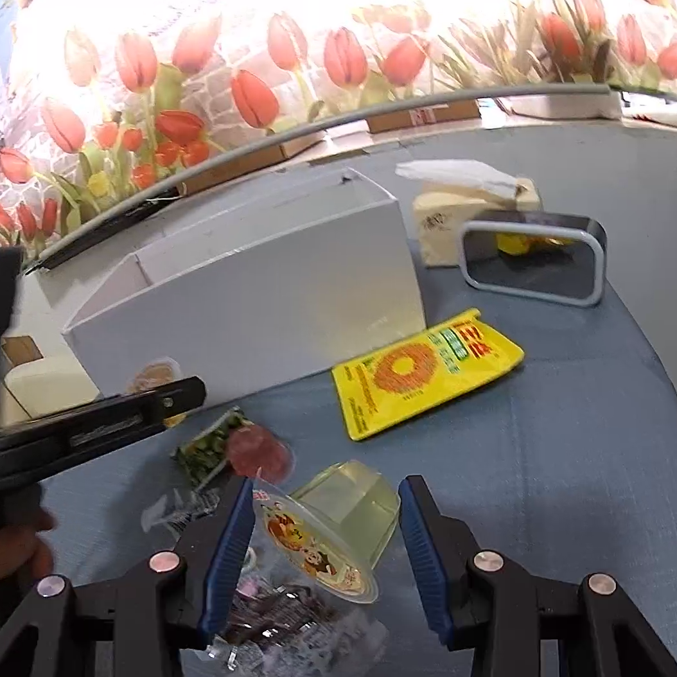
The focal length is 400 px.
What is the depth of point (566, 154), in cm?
41.1
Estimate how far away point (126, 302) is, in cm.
26.5
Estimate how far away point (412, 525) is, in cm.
10.3
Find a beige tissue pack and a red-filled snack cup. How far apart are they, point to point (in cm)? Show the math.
Beige tissue pack: at (460, 188), depth ≈ 33.9 cm
Red-filled snack cup: at (257, 452), depth ≈ 24.7 cm
Difference in the image plane ≈ 29.5 cm
Depth difference = 33.9 - 24.7 = 9.2 cm
Total distance = √(difference in the image plane² + depth difference²) = √(29.5² + 9.2²) = 30.9 cm
